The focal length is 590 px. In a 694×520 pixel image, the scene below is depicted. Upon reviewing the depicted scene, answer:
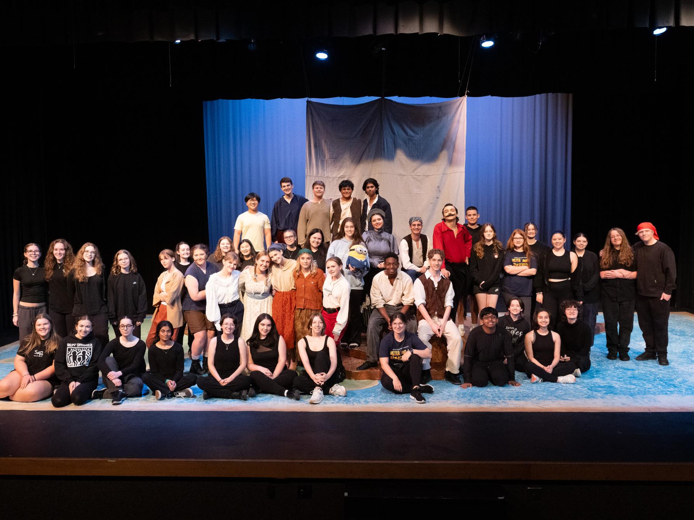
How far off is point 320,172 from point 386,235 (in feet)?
6.48

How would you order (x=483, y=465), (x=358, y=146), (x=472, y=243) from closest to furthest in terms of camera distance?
(x=483, y=465), (x=472, y=243), (x=358, y=146)

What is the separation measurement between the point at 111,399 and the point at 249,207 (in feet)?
8.34

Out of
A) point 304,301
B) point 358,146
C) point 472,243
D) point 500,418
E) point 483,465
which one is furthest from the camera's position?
point 358,146

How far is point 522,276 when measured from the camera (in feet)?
18.8

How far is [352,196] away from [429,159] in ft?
3.58

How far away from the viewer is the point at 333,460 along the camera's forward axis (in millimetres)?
3376

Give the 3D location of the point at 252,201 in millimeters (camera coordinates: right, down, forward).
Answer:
(-1020, -637, 6352)

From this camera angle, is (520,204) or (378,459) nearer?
(378,459)

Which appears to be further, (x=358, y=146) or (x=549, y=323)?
(x=358, y=146)

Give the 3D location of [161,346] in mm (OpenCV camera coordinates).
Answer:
(-1534, 713, 4823)

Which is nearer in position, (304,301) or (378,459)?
(378,459)

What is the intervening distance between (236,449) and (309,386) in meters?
1.24

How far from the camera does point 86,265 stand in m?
5.35

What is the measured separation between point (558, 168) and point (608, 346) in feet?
10.5

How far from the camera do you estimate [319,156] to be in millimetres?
7517

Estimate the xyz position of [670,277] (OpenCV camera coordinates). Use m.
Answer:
(3.10, 0.17, 5.72)

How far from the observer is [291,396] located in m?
4.66

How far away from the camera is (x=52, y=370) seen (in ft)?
15.6

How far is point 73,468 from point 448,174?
18.1ft

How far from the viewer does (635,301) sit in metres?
6.22

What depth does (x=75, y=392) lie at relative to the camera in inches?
178

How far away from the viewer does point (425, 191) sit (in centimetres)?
759
